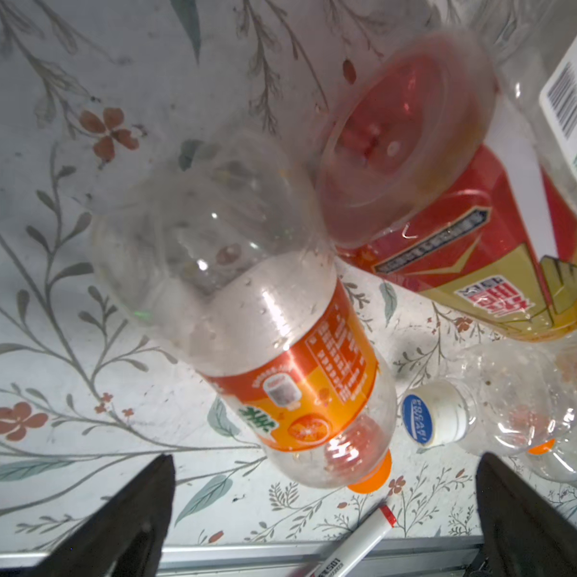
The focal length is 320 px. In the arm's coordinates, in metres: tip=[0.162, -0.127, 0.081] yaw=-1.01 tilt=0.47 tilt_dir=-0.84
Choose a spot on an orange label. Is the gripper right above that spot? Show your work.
Orange label: pixel (303, 381)
Going straight down, the gripper lands at: (299, 435)
Offset right in the picture ~ 0.001 m
Offset up in the picture ~ 0.021 m
Picture right, in the arm's axes = (cos(yaw), sin(yaw)) = (cos(-1.01), sin(-1.01)) = (0.532, -0.847)
Picture up, in the arm's axes = (-sin(yaw), cos(yaw)) = (0.847, 0.532)
Move = offset right * picture right + offset up * picture up = 0.001 * (0.532, -0.847) + 0.021 * (0.847, 0.532) = (0.018, 0.010) m
New position = tip + move = (0.162, -0.127) + (0.018, 0.010) = (0.180, -0.117) m
Length of the move = sqrt(0.018**2 + 0.010**2) = 0.021 m
Lined up (within 0.02 m)? 0.021 >= 0.02, so no
